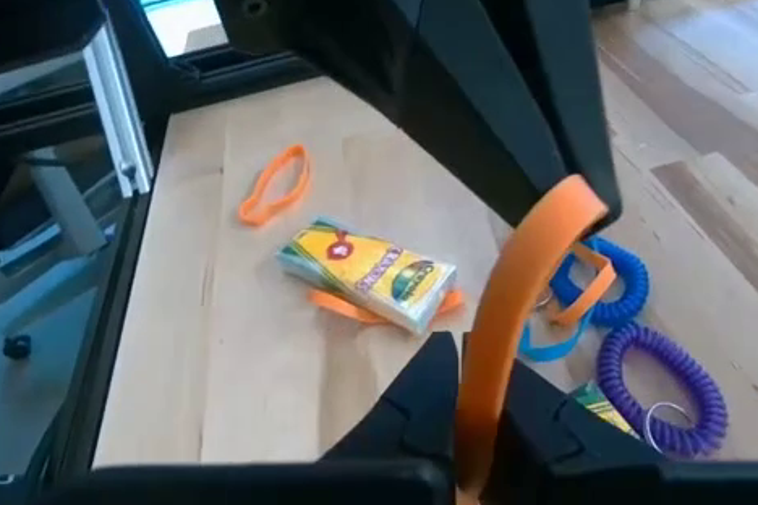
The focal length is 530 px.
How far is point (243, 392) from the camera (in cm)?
24.9
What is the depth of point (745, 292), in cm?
24.4
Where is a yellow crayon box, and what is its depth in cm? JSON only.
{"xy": [368, 272], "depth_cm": 26.7}
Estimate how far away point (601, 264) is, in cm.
24.1
